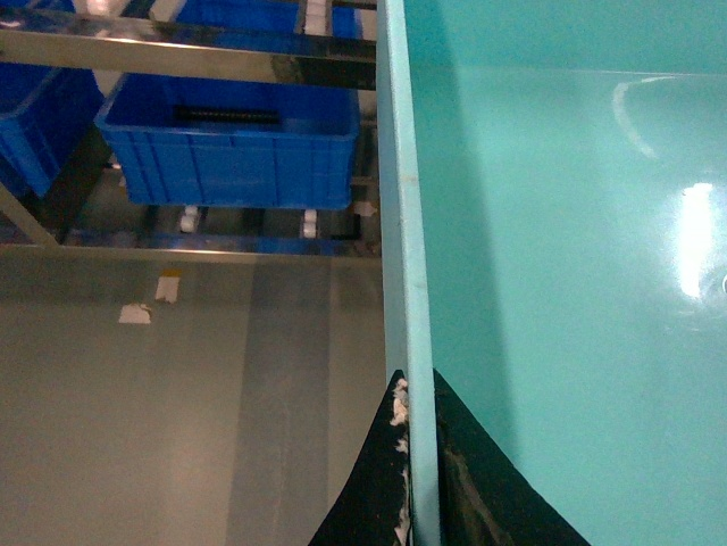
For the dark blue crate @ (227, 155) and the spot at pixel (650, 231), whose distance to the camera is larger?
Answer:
The dark blue crate @ (227, 155), by depth.
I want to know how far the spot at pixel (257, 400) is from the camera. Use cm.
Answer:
The camera is 95.3 centimeters from the spot at pixel (257, 400).
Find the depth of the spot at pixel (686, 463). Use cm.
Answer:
Estimated at 17.3 centimeters.
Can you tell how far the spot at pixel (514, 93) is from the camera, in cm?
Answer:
Looks like 21.9 centimeters.
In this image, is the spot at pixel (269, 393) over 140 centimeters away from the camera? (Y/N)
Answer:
N
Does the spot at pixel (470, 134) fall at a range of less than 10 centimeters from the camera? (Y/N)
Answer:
N
